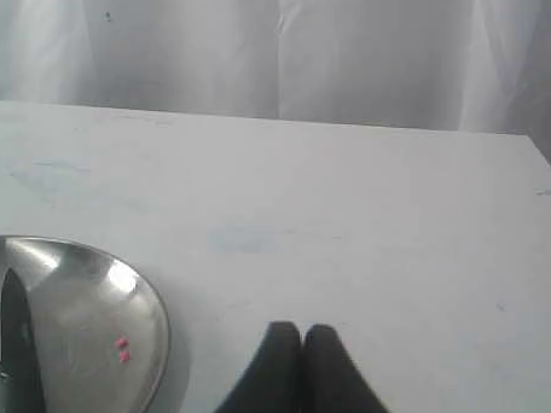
> Report the depth value at the plate. Report lengths in centimetres. Use a full sentence.
The plate is at a depth of 41.6cm.
> what is distance of the spot at pixel (x=311, y=191) to the camera
Report lengths in centimetres. Use a full sentence.
Along the camera's viewing axis, the spot at pixel (x=311, y=191) is 60.0cm out.
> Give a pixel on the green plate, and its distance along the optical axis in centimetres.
I can't find the green plate in this picture.
